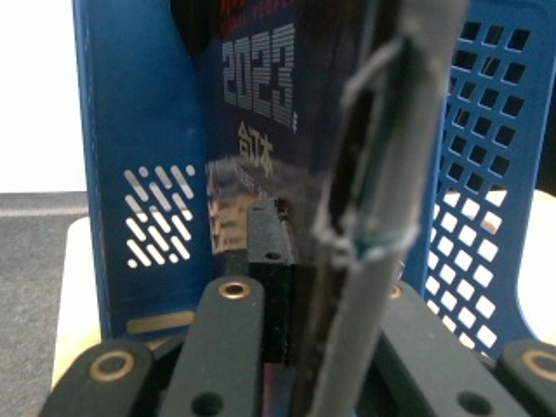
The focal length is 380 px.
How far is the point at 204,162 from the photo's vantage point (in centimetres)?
26.3

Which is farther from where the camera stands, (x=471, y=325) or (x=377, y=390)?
(x=471, y=325)

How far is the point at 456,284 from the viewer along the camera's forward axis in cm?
29.3

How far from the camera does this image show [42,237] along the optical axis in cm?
127.2

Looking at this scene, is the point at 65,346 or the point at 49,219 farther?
the point at 49,219

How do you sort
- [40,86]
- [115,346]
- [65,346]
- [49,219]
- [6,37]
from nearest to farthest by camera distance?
1. [115,346]
2. [65,346]
3. [6,37]
4. [40,86]
5. [49,219]

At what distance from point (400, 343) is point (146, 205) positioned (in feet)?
0.75

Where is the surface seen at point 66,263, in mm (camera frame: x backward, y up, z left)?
(-346, -53, 203)

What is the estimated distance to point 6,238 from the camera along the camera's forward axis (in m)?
1.23

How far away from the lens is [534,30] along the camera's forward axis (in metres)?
0.23

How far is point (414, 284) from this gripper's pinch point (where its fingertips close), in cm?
13.3

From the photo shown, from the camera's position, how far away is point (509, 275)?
255 mm

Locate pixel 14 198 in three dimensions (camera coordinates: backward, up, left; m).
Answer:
(-1.334, 0.036, 0.992)

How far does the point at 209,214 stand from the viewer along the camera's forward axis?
0.911 feet

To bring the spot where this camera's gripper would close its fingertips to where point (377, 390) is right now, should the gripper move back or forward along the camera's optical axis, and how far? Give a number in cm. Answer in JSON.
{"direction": "back", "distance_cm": 4.8}

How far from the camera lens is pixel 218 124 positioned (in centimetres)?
21.3

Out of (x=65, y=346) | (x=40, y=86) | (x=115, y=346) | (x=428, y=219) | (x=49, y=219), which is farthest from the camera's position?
(x=49, y=219)

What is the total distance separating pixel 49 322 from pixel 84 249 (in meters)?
0.80

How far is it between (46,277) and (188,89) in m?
1.15

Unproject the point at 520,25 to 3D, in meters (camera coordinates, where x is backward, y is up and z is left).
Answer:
(-0.238, 0.111, -0.146)

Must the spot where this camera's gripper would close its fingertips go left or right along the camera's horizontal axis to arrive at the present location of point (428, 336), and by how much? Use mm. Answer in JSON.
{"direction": "right", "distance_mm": 23}

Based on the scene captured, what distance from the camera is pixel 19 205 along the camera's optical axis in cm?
135.2

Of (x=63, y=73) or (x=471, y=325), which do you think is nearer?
(x=471, y=325)

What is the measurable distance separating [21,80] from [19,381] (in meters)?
0.92

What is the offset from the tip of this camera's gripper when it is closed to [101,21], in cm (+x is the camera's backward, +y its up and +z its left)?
(-8.3, 10.8, 9.7)

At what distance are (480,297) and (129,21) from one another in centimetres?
29.0

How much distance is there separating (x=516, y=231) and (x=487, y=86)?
0.321ft
